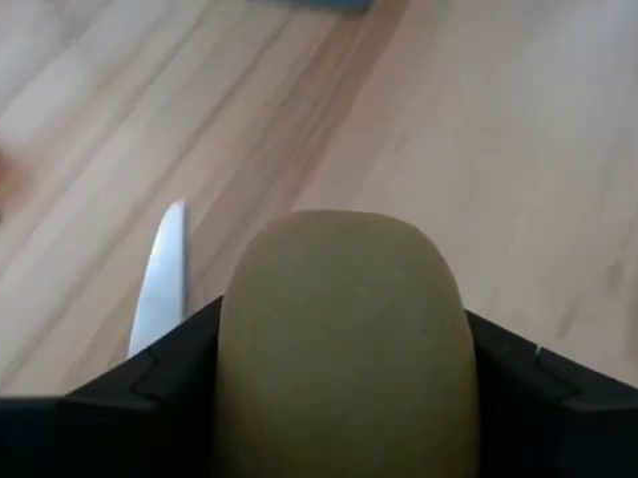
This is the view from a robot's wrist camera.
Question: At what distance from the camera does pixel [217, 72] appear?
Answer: 189 millimetres

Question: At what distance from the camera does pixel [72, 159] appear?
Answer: 167 millimetres

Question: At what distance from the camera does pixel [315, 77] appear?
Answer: 185 millimetres

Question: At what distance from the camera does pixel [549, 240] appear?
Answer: 144 millimetres

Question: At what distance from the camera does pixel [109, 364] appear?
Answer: 127 millimetres

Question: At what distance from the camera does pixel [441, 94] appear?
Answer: 177 millimetres

